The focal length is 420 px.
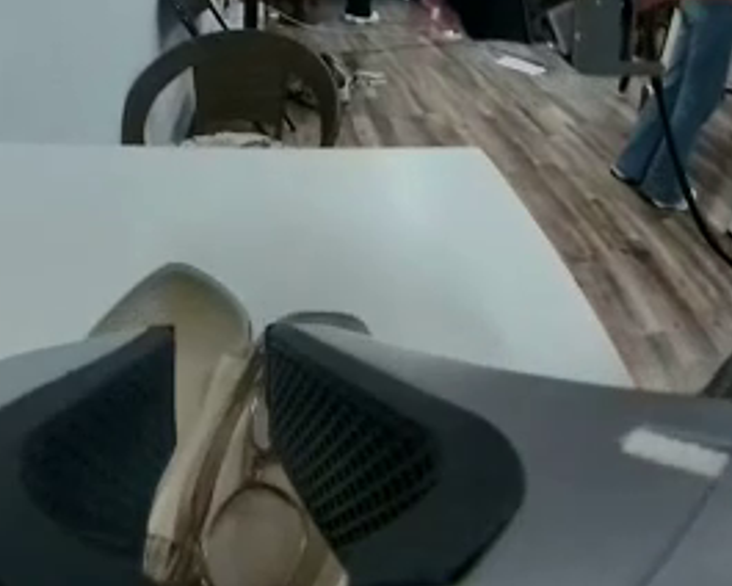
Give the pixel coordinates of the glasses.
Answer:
(208, 485)

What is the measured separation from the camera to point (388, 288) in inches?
12.46

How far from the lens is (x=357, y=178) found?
0.396 m

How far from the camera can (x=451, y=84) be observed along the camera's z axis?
2.275m

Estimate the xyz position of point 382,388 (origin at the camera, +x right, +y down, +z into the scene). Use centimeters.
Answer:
(0.4, 1.9, 9.2)

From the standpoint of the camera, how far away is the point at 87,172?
0.338 metres

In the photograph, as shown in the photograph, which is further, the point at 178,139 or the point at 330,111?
the point at 178,139

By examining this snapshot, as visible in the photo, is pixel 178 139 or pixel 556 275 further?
pixel 178 139

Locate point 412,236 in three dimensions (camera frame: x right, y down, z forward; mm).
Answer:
(39, -45, 354)

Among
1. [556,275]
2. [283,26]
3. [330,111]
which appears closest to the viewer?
[556,275]

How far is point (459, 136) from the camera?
1.895 metres

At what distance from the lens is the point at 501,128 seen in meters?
1.983

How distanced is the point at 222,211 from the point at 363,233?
0.394 ft

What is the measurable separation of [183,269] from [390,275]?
0.500ft

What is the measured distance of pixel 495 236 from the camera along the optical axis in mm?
368

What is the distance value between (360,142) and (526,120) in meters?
0.914

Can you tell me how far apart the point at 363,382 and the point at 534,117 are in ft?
7.723

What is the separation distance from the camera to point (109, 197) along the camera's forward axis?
1.065 ft
